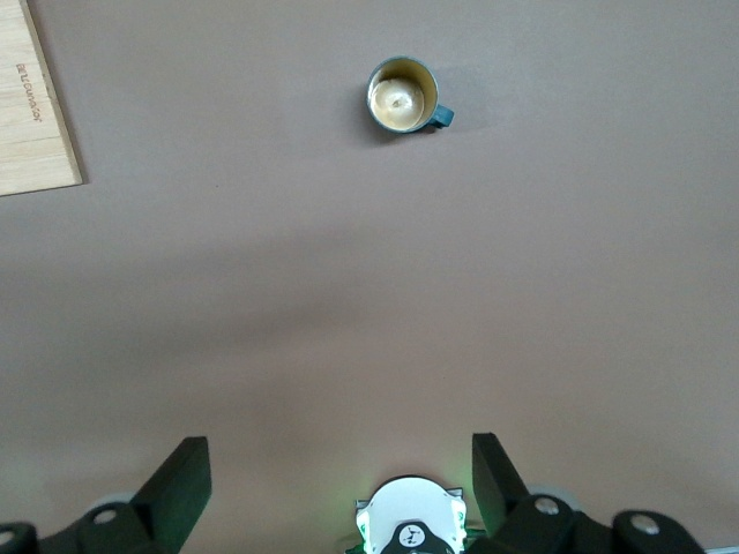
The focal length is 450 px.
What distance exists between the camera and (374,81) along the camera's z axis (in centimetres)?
54.5

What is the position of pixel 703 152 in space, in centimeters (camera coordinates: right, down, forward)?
(45.5, -17.3, 60.7)

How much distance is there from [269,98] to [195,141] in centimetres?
11.7

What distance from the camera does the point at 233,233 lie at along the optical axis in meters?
0.64

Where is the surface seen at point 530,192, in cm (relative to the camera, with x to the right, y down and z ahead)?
(22.1, -12.1, 62.2)

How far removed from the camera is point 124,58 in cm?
57.4

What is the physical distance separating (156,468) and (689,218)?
91.6 centimetres

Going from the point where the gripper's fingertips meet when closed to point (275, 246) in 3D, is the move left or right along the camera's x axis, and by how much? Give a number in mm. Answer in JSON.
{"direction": "left", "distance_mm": 128}

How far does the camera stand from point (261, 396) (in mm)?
706

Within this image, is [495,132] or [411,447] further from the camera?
[411,447]

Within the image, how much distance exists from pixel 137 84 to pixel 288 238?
279 mm

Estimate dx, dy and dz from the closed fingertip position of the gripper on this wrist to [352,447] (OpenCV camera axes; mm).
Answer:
(-21, 217, 568)

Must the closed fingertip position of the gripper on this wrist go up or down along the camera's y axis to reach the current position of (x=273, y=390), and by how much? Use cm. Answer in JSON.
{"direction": "down", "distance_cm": 11.7}

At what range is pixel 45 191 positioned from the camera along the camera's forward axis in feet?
2.03

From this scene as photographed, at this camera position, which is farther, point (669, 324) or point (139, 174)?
point (669, 324)

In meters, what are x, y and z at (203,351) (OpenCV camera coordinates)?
(-0.259, 0.112, 0.686)

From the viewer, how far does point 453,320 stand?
67.2 centimetres

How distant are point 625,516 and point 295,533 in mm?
810

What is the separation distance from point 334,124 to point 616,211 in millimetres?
413

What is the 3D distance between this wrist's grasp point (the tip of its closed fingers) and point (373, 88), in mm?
488

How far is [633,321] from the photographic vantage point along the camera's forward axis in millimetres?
674

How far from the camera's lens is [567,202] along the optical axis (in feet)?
2.05

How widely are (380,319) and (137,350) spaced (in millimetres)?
377

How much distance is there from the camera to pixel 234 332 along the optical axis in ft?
2.22

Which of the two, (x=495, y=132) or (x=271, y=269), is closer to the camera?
(x=495, y=132)
